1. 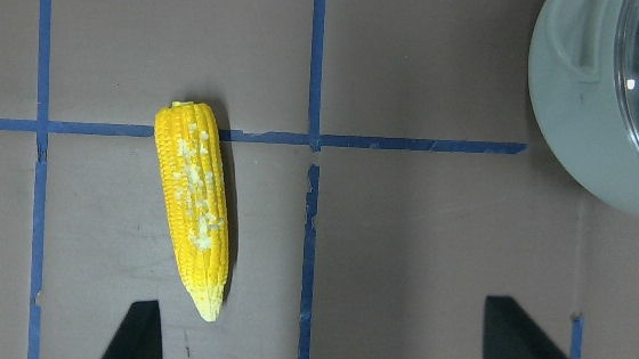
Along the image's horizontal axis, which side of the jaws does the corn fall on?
Left
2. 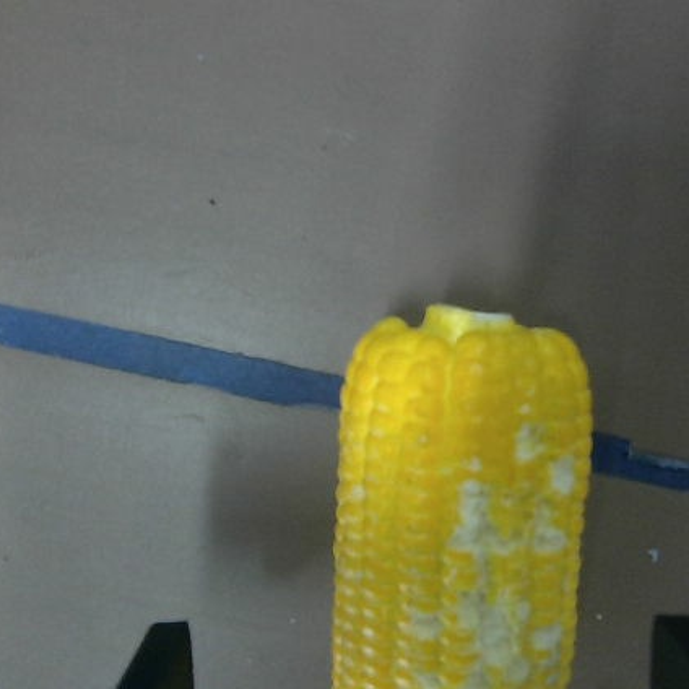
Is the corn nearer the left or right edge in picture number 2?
Right
